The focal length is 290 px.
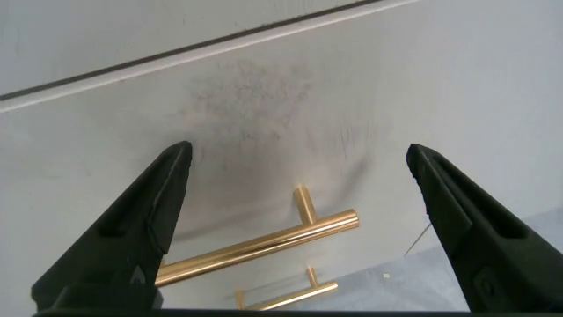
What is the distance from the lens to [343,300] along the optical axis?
0.60 m

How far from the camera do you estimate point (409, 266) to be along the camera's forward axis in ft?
2.03

